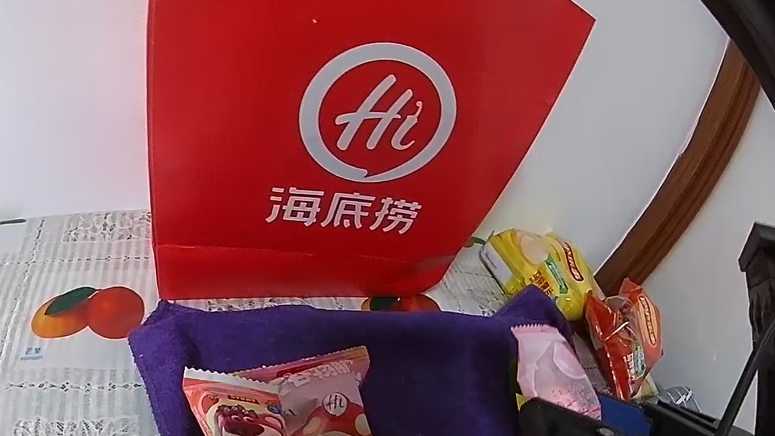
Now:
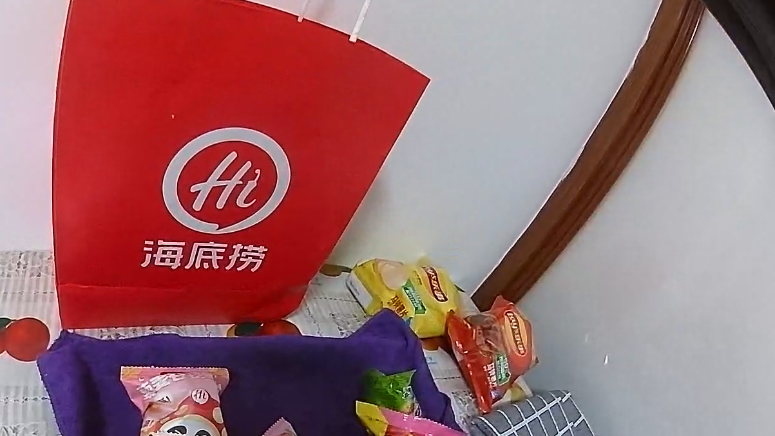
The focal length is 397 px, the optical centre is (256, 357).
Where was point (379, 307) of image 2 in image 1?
[521, 284]
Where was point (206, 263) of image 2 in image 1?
[347, 220]
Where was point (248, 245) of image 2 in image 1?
[399, 199]
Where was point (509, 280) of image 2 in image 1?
[630, 262]
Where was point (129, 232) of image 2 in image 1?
[251, 177]
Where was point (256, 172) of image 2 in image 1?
[417, 105]
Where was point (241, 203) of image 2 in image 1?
[397, 143]
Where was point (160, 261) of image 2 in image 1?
[290, 215]
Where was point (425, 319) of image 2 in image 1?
[567, 299]
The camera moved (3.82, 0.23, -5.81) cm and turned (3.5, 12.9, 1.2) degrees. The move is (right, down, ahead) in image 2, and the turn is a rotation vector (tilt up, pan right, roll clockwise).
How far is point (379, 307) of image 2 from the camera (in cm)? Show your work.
Same point in image 1: (521, 284)
Lens distortion: too large to triangulate
Depth ~ 43.5 cm
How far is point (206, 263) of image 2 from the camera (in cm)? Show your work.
Same point in image 1: (347, 220)
Lens distortion: too large to triangulate
Depth ~ 29.4 cm
